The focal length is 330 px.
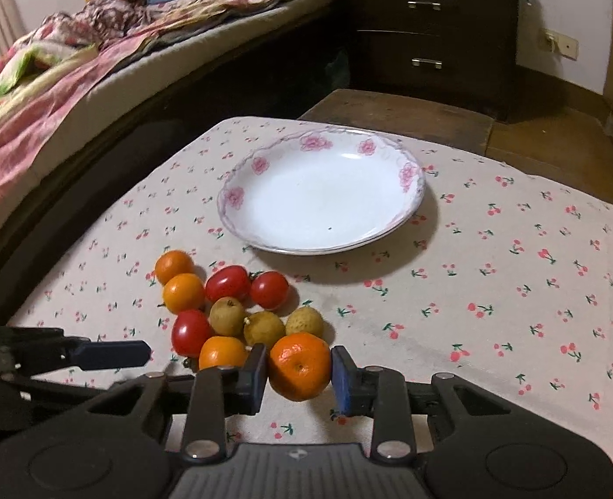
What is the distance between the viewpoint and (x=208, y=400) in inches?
2.87

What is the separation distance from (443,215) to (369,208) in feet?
0.225

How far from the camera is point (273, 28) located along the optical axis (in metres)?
0.632

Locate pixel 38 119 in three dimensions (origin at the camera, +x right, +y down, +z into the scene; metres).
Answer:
(-0.352, -0.184, 0.299)

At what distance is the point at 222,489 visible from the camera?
42 mm

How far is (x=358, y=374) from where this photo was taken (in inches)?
4.12

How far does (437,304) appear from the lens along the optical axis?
0.727ft

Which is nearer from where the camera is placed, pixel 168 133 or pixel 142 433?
pixel 142 433

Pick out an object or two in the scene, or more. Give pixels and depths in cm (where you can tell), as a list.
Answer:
- bed (32,104)
- dark drawer chest (425,38): 79.5 cm
- counter (514,280): 22.0 cm

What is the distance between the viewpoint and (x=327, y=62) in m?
0.887

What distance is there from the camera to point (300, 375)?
0.430 ft

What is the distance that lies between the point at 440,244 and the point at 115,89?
18.17 inches

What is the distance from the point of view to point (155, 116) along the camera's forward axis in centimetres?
44.9

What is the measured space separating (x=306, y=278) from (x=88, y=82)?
0.419 meters

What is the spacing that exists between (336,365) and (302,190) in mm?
226

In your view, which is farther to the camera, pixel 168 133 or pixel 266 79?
pixel 266 79

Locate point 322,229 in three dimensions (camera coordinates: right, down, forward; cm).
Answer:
(1.4, -1.7, 28.2)
